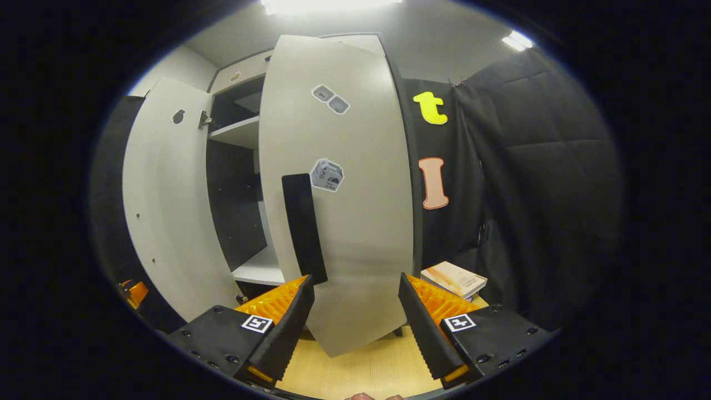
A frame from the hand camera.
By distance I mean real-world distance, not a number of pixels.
Q1. Length of the straight line joining the spot at (x=506, y=186) and the spot at (x=319, y=156)?
A1. ~35.0 inches.

Q2. Who's farther from the camera here, the spot at (x=506, y=186) or the spot at (x=409, y=282)?
A2. The spot at (x=506, y=186).

Q3. Estimate depth: the spot at (x=439, y=270).
A3. ~26.0 inches.

Q4. Compute the depth of the spot at (x=306, y=76) in camera coordinates.
A4. ~8.5 inches.

